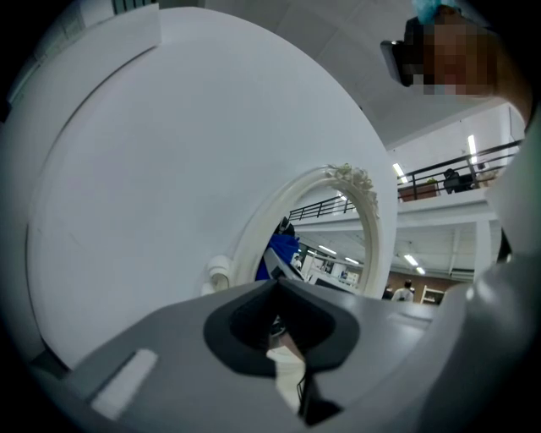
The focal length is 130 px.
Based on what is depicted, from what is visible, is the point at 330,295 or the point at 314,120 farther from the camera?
the point at 314,120

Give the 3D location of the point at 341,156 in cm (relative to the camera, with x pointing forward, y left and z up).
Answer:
(41.2, -24.6, 22.3)

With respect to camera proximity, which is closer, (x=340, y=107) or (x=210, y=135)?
(x=210, y=135)

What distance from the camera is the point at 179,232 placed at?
22.6 centimetres

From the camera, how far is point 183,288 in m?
0.212

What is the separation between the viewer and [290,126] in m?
0.345

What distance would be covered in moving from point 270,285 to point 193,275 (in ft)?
0.711

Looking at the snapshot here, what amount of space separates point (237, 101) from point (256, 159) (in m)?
0.211

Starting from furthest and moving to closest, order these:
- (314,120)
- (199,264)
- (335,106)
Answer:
(335,106) → (314,120) → (199,264)

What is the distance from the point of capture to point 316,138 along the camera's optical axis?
0.377 metres

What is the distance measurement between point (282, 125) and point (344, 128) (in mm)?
339

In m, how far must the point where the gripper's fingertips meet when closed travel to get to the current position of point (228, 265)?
0.164

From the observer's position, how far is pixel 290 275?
0.191m

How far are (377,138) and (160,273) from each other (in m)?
1.206

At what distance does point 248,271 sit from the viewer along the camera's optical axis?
0.238m

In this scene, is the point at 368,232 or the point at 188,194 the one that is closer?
the point at 188,194

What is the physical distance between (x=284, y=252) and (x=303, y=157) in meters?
0.265

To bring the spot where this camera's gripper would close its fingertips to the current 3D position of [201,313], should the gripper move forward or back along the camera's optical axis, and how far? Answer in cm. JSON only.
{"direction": "back", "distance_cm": 5.8}

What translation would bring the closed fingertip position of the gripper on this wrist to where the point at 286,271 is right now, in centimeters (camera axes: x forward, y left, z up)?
(8.6, -1.3, -3.6)

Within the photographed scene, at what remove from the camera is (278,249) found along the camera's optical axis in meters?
0.264

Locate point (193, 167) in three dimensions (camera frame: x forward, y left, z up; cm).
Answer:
(24.6, 17.7, 10.8)

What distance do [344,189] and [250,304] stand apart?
17.11 inches

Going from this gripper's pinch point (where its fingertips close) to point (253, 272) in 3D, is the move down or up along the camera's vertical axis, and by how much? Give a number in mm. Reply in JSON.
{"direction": "down", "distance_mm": 60}

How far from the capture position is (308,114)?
1.260 feet

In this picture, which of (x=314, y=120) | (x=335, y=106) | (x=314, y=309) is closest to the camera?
(x=314, y=309)

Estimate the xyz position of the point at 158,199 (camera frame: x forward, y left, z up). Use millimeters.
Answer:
(216, 247, 37)

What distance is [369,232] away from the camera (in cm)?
42.9
